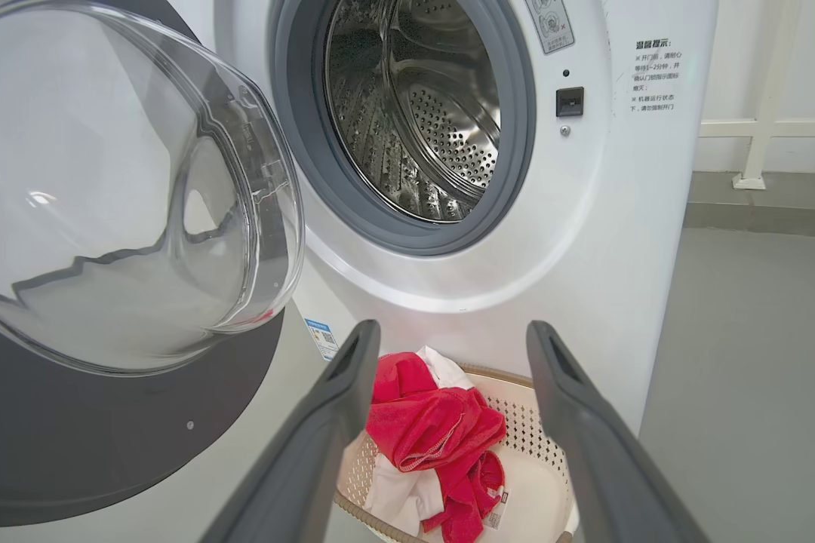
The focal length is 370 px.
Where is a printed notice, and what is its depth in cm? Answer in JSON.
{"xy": [657, 62], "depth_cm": 24.5}
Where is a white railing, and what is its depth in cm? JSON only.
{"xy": [764, 127], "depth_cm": 85.3}
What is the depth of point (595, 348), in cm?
40.1
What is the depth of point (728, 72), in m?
0.89
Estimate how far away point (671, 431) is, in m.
0.52
